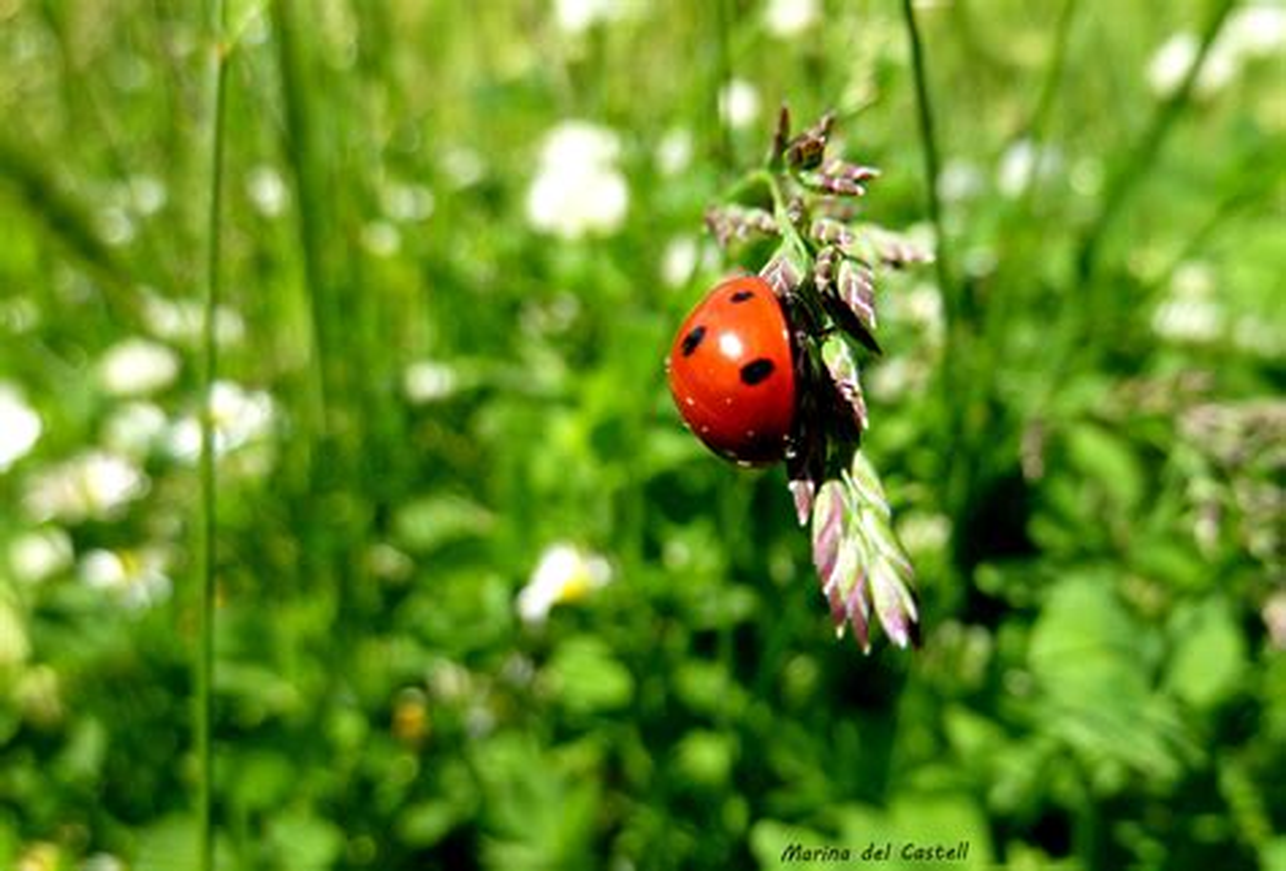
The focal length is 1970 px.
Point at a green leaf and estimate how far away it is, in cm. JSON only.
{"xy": [1205, 652], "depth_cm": 23.3}
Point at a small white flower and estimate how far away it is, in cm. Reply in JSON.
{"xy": [85, 489], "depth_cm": 31.0}
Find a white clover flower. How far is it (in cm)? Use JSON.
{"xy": [579, 183], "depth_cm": 32.1}
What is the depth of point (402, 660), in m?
0.276
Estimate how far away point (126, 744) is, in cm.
27.9
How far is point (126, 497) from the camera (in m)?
0.308
